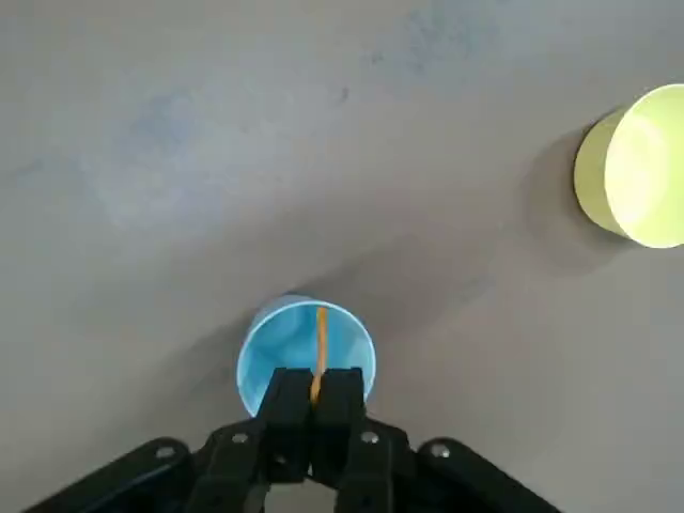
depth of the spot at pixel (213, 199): 0.278 meters
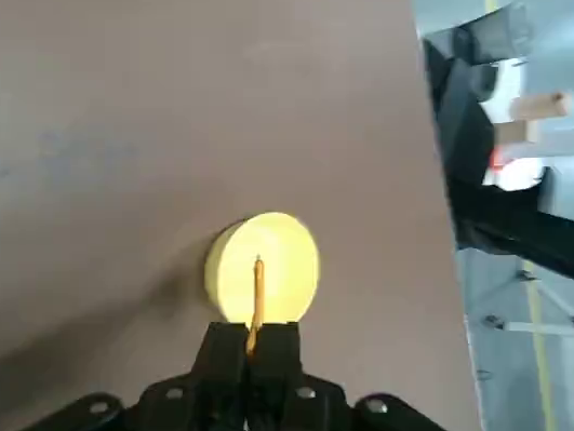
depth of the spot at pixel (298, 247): 0.432 meters
